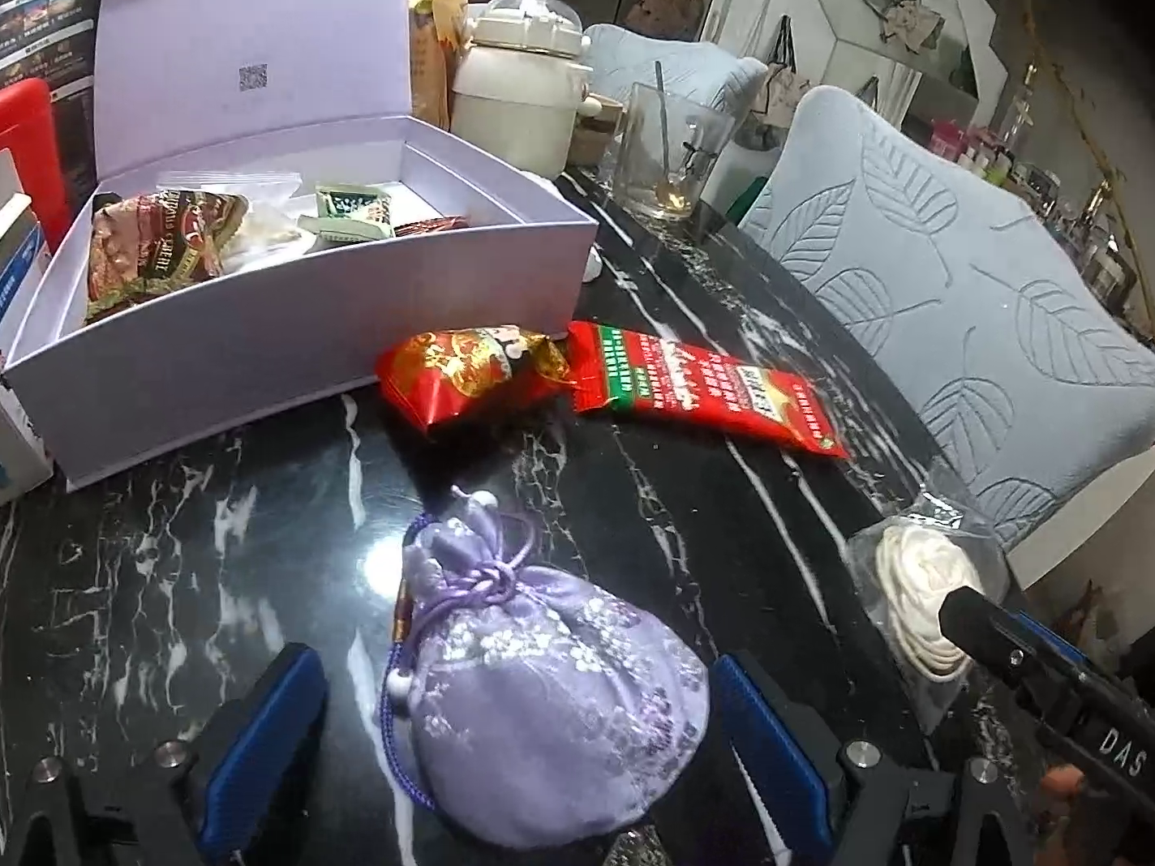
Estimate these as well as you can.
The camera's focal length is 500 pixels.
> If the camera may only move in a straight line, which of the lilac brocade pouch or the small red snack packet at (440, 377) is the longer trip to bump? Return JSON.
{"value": "the small red snack packet"}
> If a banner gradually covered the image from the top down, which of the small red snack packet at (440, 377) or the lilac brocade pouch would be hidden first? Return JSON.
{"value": "the small red snack packet"}
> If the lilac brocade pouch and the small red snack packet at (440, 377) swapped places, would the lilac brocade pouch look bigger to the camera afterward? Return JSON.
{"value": "no"}
